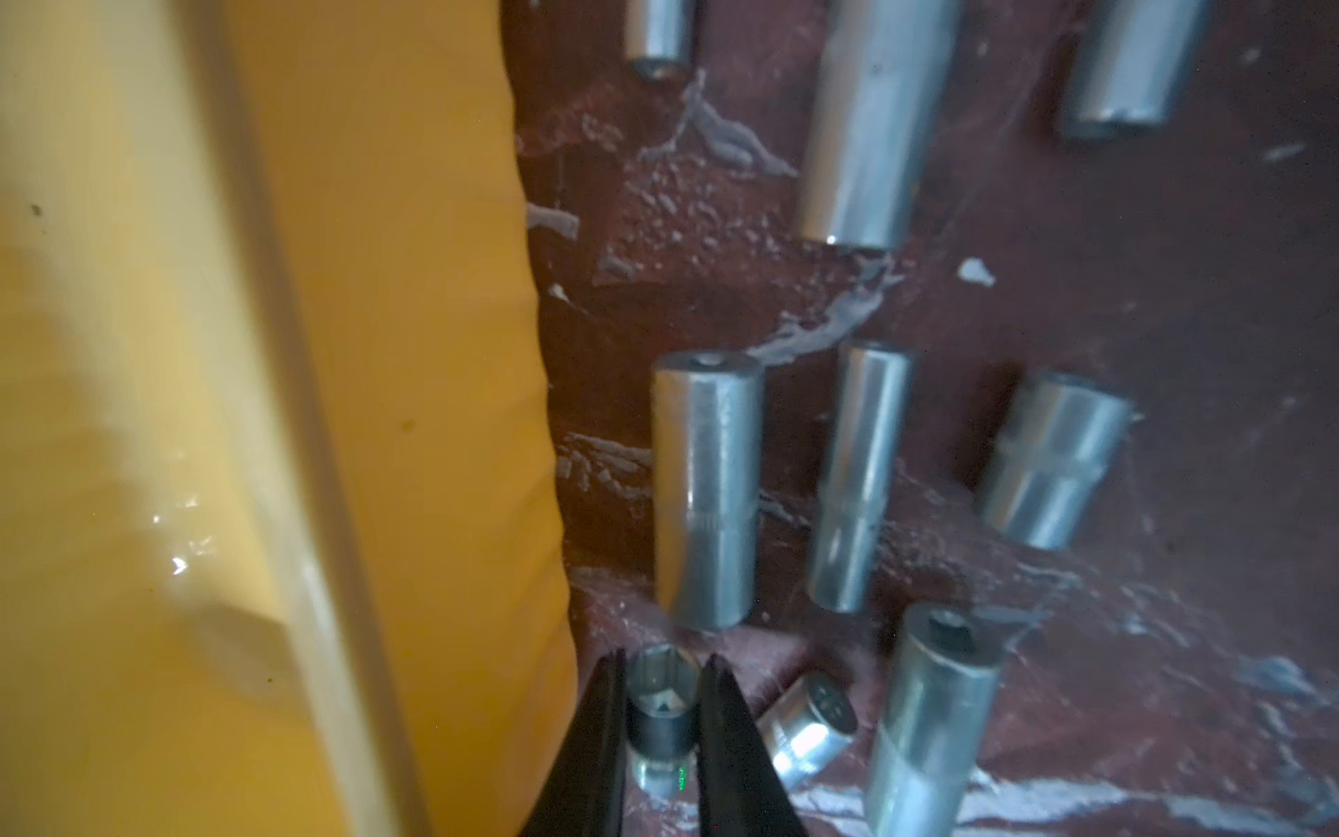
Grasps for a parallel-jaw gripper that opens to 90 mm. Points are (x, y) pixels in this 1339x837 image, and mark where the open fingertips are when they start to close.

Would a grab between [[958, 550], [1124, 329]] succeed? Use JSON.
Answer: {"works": true}

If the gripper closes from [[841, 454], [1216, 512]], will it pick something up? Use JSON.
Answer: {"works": false, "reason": "blocked"}

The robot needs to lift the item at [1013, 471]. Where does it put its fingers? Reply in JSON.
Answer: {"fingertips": [[978, 567], [1102, 306]]}

